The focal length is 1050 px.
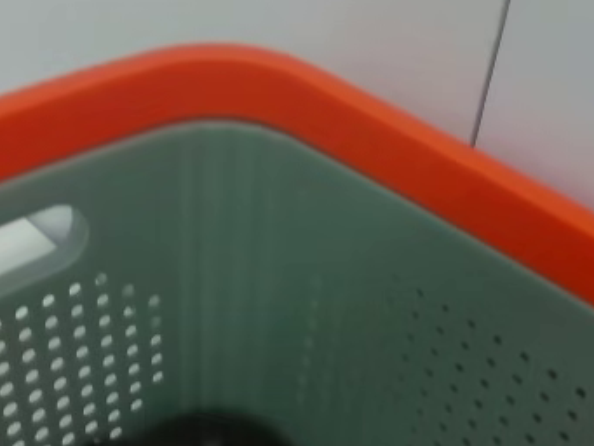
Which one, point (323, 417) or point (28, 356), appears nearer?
point (28, 356)

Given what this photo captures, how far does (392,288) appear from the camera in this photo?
36.0 centimetres

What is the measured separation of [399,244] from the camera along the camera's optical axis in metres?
0.35

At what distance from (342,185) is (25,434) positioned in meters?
0.15

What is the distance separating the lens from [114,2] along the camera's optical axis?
17.86 inches

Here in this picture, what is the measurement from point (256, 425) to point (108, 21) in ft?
0.61

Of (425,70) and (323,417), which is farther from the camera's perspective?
(323,417)

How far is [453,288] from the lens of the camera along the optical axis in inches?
13.44

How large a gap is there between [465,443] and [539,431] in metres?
0.04

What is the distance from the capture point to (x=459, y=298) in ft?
1.12

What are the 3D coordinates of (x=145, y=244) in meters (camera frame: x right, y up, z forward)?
(-0.055, -0.008, 0.382)

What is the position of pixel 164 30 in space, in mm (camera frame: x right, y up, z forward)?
(-54, 79, 438)

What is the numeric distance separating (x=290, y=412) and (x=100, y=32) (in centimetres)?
18.6

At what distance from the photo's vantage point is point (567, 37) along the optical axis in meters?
0.31

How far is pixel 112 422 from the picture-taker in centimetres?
42.0

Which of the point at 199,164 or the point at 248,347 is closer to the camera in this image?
the point at 199,164

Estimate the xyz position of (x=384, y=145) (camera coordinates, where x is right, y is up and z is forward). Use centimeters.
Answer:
(2.8, 2.5, 33.7)

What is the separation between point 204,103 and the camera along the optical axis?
1.178ft

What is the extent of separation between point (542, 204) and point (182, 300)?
15.8 cm

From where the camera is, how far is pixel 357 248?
0.36 meters
